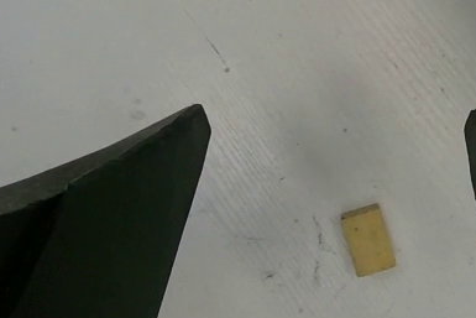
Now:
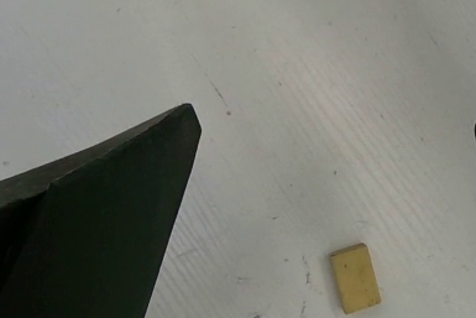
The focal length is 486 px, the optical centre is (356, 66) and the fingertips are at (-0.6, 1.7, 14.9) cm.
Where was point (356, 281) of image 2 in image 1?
[369, 245]
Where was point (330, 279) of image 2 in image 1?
[343, 240]
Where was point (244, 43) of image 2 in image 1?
out of view
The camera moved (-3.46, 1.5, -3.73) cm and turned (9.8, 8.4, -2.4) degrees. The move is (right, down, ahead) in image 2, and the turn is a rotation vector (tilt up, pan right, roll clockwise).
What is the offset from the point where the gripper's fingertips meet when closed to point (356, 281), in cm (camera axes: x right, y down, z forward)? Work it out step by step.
Match in image 1: (369, 245)
Lens distortion: small
Without the rotation = (369, 245) rotated by (-9.8, -8.4, 2.4) degrees = (285, 348)
Parallax in x = 285 − 356 = -71 px
Pixels from centre = 285 − 356 = -71 px
Depth = (focal length × move right − pixels from centre × move ahead) / parallax = (486 × (-3.46) − (-71) × (-3.73)) / (-71) = (-1681.56 − 264.83) / (-71) = -1946.39 / (-71) = 27.4 cm
Right of the camera = (x − centre x) × depth / focal length = (356 − 356) × 27.4 / 486 = 0.0 cm
Down from the camera = (y − centre y) × depth / focal length = (281 − 66) × 27.4 / 486 = 12.1 cm
Offset = (right, down, depth) − fingertips = (0.0, 12.1, 27.4) − (-0.6, 1.7, 14.9) = (0.6, 10.4, 12.5) cm
Is that point where the fingertips would close? no
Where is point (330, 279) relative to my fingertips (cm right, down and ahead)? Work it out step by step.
Match in image 1: (343, 240)
Lens distortion: small
Without the rotation = (343, 240) rotated by (-9.8, -8.4, 2.4) degrees = (257, 343)
Parallax in x = 257 − 330 = -73 px
Pixels from centre = 257 − 356 = -99 px
Depth = (focal length × move right − pixels from centre × move ahead) / parallax = (486 × (-3.46) − (-99) × (-3.73)) / (-73) = (-1681.56 − 369.27) / (-73) = -2050.83 / (-73) = 28.1 cm
Right of the camera = (x − centre x) × depth / focal length = (330 − 356) × 28.1 / 486 = -1.5 cm
Down from the camera = (y − centre y) × depth / focal length = (279 − 66) × 28.1 / 486 = 12.3 cm
Offset = (right, down, depth) − fingertips = (-1.5, 12.3, 28.1) − (-0.6, 1.7, 14.9) = (-0.9, 10.6, 13.2) cm
Is that point where the fingertips would close? no
